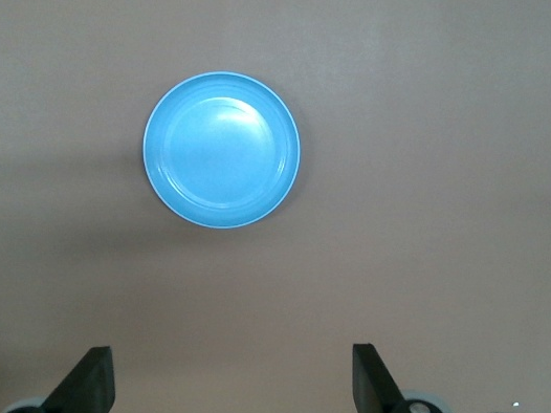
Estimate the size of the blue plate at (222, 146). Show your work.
True size ~ 19.6 cm
Edges: (221, 72), (221, 227)
Size in the image = 227 - 72 = 155 px
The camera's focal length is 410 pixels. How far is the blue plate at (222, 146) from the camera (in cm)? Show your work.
Distance from the camera = focal length * true size / size in the image = 410 * 19.6 / 155 = 51.8 cm
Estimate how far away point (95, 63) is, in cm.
50.2
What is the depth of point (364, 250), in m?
0.572
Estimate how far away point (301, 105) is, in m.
0.524
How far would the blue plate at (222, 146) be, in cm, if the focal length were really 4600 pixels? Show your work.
Distance from the camera = focal length * true size / size in the image = 4600 * 19.6 / 155 = 581.7 cm
